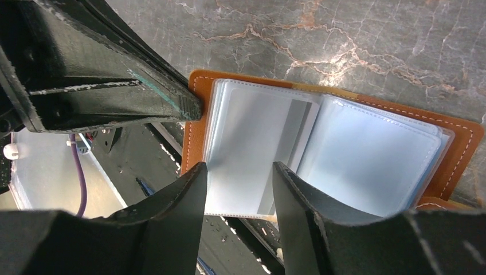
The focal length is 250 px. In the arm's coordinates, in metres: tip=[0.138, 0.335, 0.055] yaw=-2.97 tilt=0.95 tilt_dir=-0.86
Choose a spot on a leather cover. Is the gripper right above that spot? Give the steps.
Leather cover: at (468, 130)
Spot straight below the gripper: (241, 166)
Error right in the image ~ 0.106 m
Error up in the image ~ 0.024 m
Image right, in the arm's axes = (cos(yaw), sin(yaw)) = (cos(-2.97), sin(-2.97)) = (-0.985, -0.171)
Image up, in the arm's axes = (-sin(yaw), cos(yaw)) = (0.171, -0.985)
Move = error right * image right + error up * image up = 0.106 * (-0.985, -0.171) + 0.024 * (0.171, -0.985) = (-0.100, -0.042) m
New position = tip + move = (0.138, 0.335) + (-0.100, -0.042) = (0.038, 0.293) m
Length of the move = sqrt((-0.100)**2 + (-0.042)**2) = 0.108 m
Lined up (within 0.02 m)? 0.108 >= 0.02, so no
